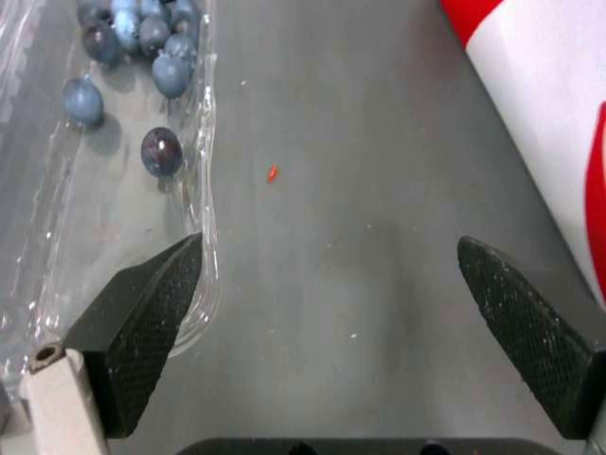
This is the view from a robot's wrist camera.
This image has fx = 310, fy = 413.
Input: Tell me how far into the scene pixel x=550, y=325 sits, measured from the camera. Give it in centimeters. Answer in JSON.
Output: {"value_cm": 7.3}
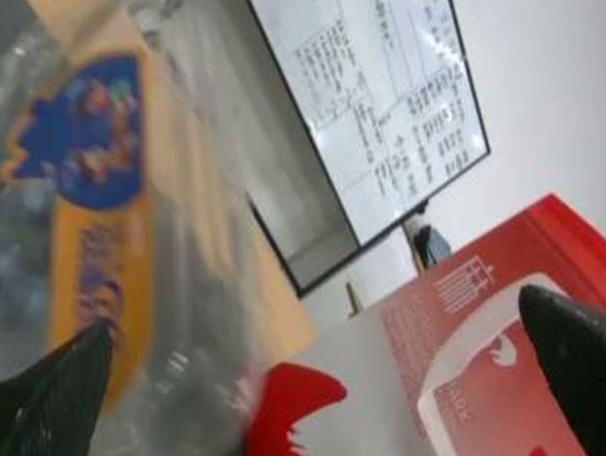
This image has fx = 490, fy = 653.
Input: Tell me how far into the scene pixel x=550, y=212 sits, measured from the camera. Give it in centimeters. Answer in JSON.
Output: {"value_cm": 37.7}
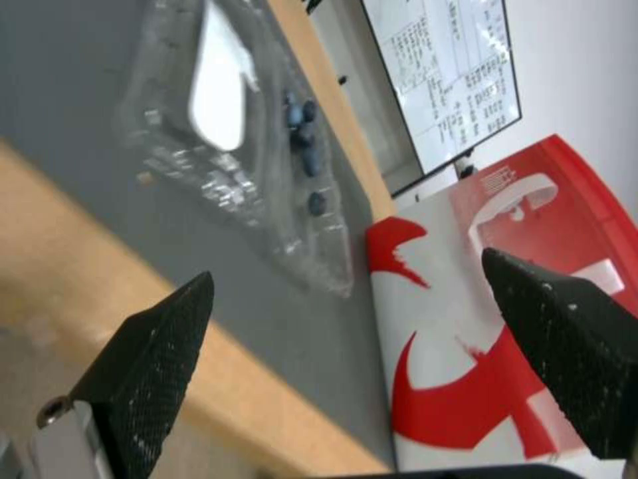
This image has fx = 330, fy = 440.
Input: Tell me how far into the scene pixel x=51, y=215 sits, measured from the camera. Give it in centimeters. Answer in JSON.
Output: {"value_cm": 12.8}
